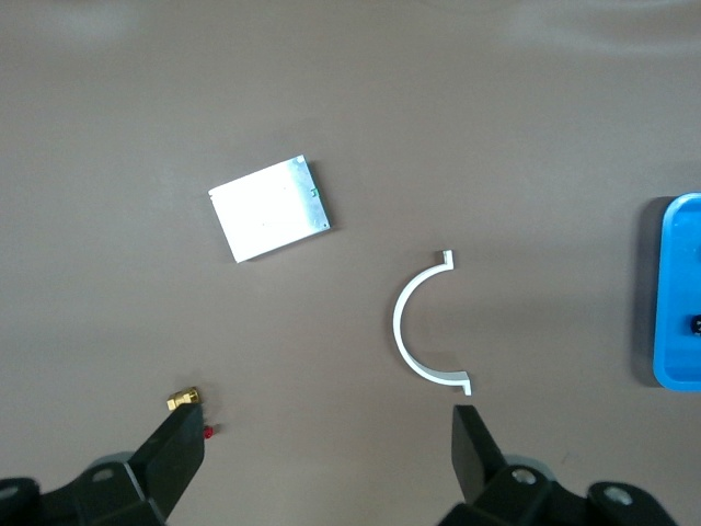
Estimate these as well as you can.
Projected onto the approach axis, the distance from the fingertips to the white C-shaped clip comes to 40.7 cm.
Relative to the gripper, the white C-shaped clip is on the right.
